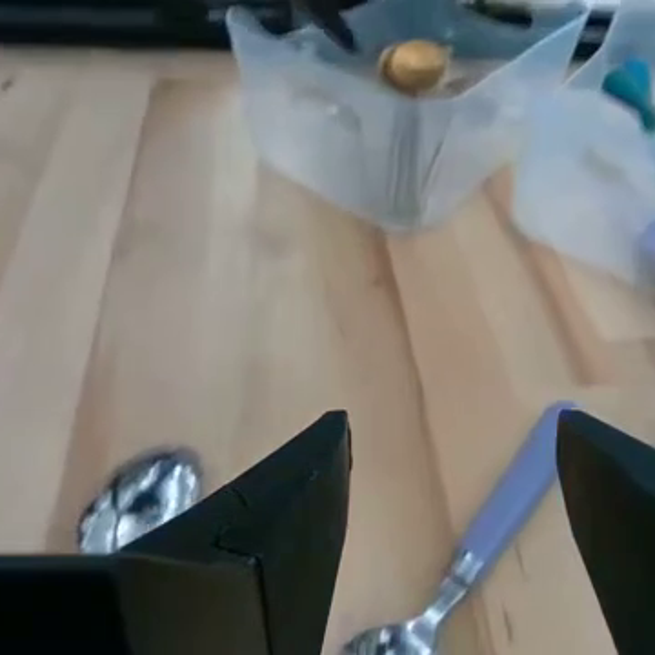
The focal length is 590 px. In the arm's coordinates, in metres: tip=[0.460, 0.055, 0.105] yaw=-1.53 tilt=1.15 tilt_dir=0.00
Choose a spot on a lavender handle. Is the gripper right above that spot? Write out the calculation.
Lavender handle: at (470, 557)
Spot straight below the gripper: (409, 628)
Gap right in the picture ≈ 0.021 m
Gap up in the picture ≈ 0.022 m
Picture right, in the arm's axes = (cos(yaw), sin(yaw)) = (cos(-1.53), sin(-1.53)) = (0.041, -0.999)
Picture up, in the arm's axes = (-sin(yaw), cos(yaw)) = (0.999, 0.041)
Move = gap right × picture right + gap up × picture up = 0.021 × (0.041, -0.999) + 0.022 × (0.999, 0.041) = (0.023, -0.020) m
Goal = tip + move = (0.460, 0.055) + (0.023, -0.020) = (0.483, 0.035) m
Length of the move = √(0.023² + (-0.020)²) = 0.030 m
Lined up (within 0.02 m)? 0.030 ≥ 0.02, so no
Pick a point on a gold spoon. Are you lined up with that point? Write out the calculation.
Gold spoon: at (412, 66)
Spot straight below the gripper: (409, 628)
Gap right in the picture ≈ -0.001 m
Gap up in the picture ≈ 0.348 m
Picture right, in the arm's axes = (cos(yaw), sin(yaw)) = (cos(-1.53), sin(-1.53)) = (0.041, -0.999)
Picture up, in the arm's axes = (-sin(yaw), cos(yaw)) = (0.999, 0.041)
Move = gap right × picture right + gap up × picture up = -0.001 × (0.041, -0.999) + 0.348 × (0.999, 0.041) = (0.348, 0.015) m
Goal = tip + move = (0.460, 0.055) + (0.348, 0.015) = (0.808, 0.070) m
Length of the move = √(0.348² + 0.015²) = 0.348 m
Lined up (within 0.02 m)? 0.348 ≥ 0.02, so no
